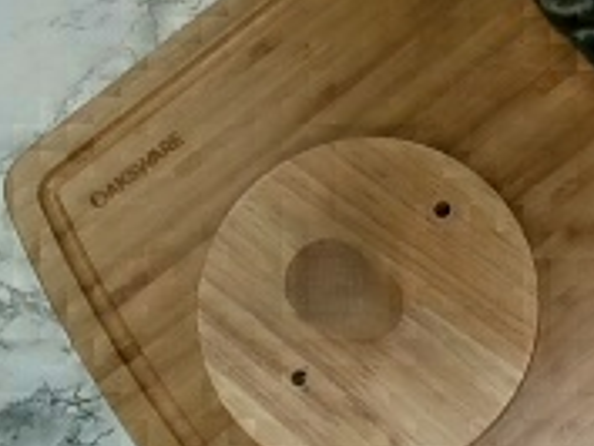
1. Compute the depth of the round wooden stand @ (x=367, y=306) in camera coordinates. No need to be exact.
38 cm
2. The spot at (x=592, y=363) is how far from the camera? No need to be exact.
42 cm
3. What distance separates the spot at (x=545, y=293) from the camera? No need to be exact.
43 cm
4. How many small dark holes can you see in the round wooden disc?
I can see two small dark holes in the disc.
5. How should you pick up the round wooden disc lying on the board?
Grip it firmly by its outer rim and lift it straight up, keeping it level so it doesn't scrape the board beneath.
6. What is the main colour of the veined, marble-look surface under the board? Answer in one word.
White
7. How much distance separates the camera from the spot at (x=464, y=394)? No need to be exact.
41 cm
